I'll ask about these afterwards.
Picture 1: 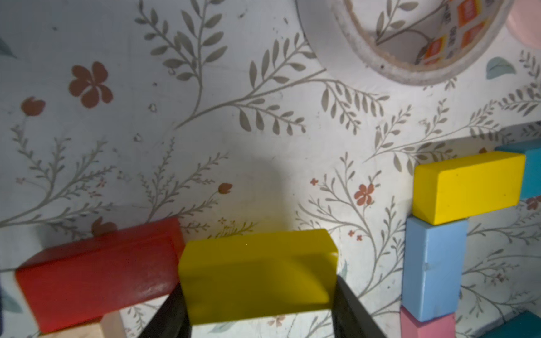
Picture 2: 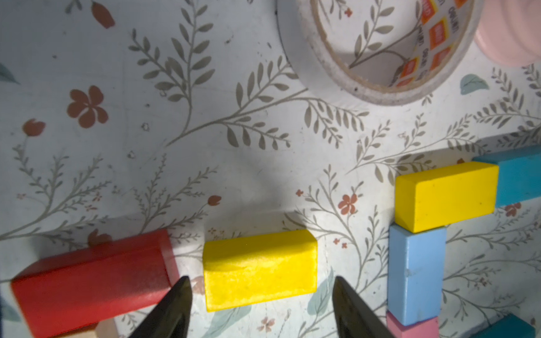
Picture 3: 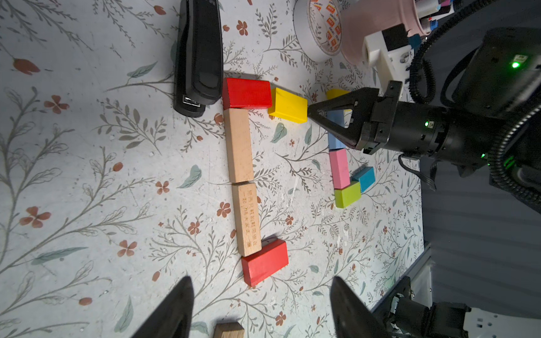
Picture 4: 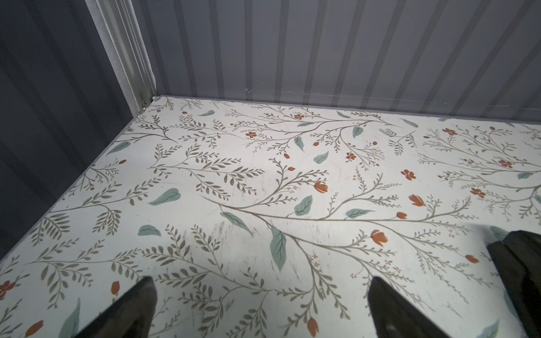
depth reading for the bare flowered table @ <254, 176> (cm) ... 25.0
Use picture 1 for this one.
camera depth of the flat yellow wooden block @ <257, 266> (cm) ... 8.0
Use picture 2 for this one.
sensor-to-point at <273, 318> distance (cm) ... 13.2
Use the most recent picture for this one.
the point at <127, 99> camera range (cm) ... 34.4
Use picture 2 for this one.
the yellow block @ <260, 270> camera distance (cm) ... 10.5
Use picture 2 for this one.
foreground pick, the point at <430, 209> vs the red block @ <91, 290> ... red block @ <91, 290>
